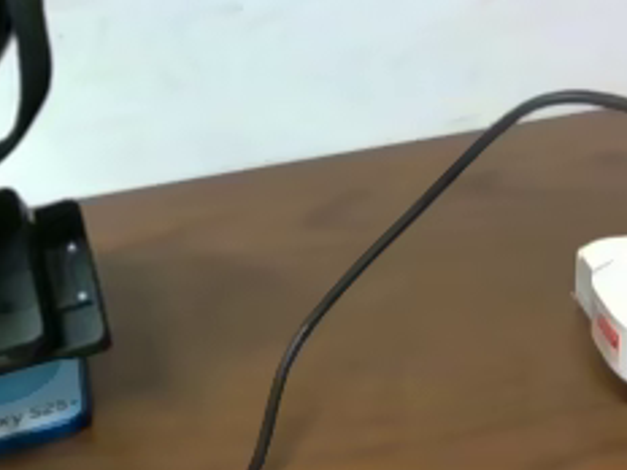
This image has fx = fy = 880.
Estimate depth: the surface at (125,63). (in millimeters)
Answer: 575 mm
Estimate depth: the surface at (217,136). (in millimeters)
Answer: 603 mm
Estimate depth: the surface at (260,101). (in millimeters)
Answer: 595 mm
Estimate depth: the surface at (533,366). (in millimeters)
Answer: 386 mm
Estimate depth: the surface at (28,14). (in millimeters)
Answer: 256 mm
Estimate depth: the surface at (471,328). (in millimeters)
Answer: 415 mm
